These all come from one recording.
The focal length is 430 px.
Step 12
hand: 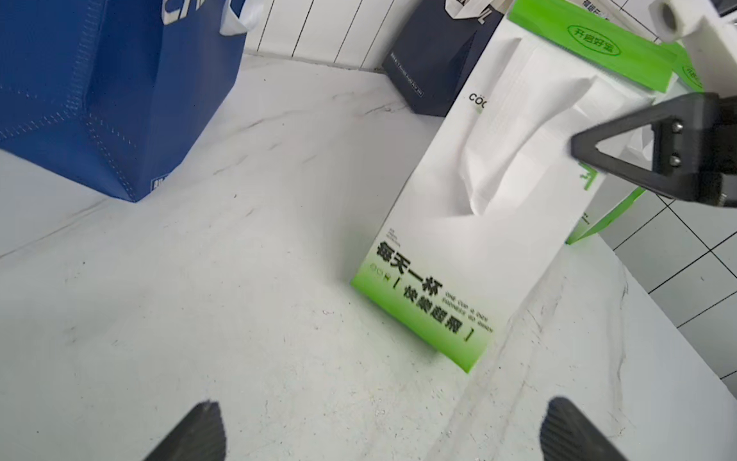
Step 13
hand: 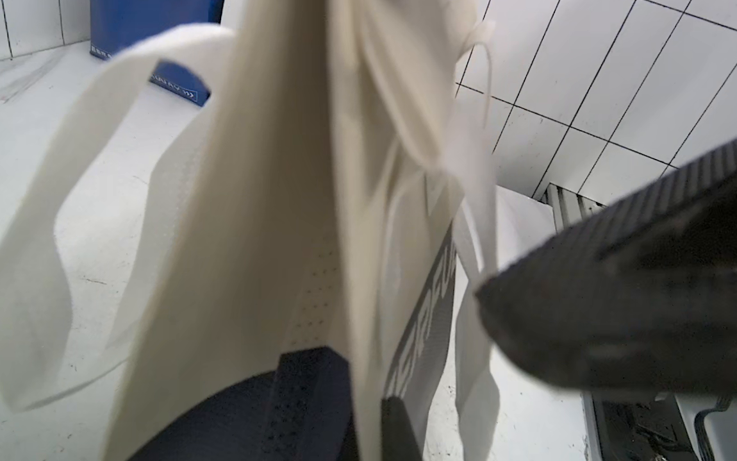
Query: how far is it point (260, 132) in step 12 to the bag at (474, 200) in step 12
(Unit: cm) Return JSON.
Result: {"value_cm": 26.4}
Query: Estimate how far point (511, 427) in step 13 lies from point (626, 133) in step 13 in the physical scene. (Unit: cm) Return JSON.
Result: {"value_cm": 42.8}
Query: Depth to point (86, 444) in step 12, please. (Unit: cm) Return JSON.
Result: {"value_cm": 25.5}
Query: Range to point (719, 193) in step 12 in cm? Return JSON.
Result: {"value_cm": 26.7}
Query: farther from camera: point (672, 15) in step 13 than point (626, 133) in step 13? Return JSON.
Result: {"value": false}
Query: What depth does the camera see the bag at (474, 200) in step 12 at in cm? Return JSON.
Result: {"value_cm": 33.1}
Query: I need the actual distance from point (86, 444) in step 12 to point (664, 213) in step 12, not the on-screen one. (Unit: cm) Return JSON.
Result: {"value_cm": 78.2}
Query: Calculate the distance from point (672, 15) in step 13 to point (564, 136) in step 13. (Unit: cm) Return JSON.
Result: {"value_cm": 17.8}
